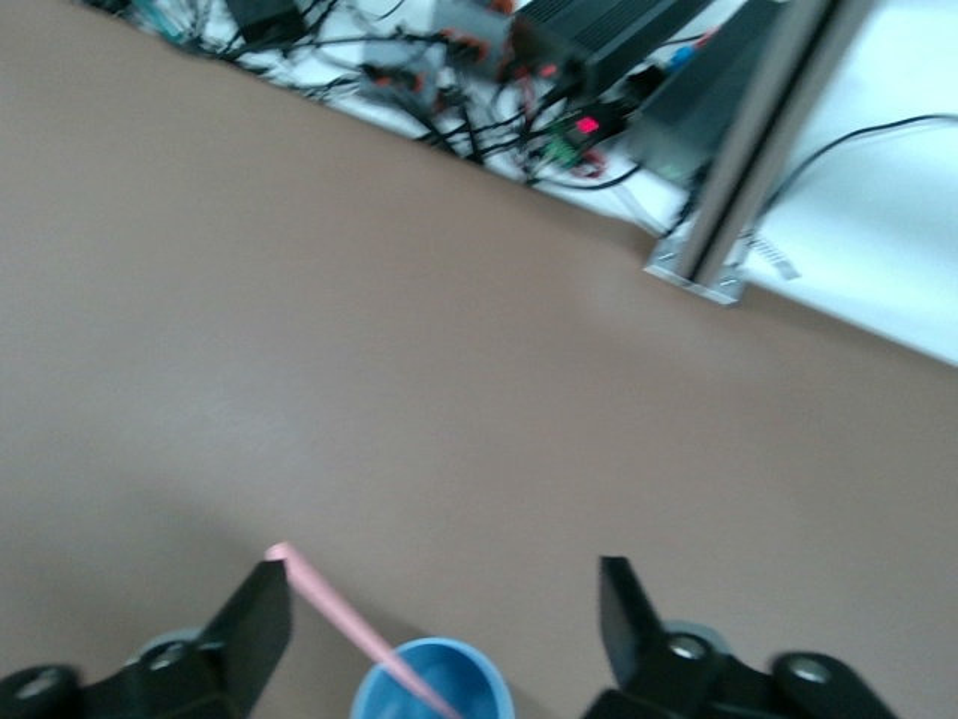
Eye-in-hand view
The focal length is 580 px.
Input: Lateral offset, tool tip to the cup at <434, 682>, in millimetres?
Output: left 17
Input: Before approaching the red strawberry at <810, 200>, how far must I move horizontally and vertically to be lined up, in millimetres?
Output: red strawberry not found
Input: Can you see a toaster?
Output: nope
